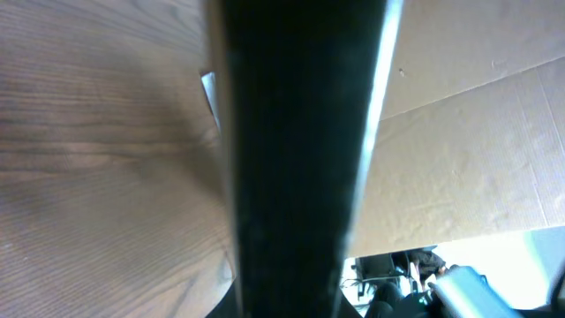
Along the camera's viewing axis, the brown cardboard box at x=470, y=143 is 0.785 m out.
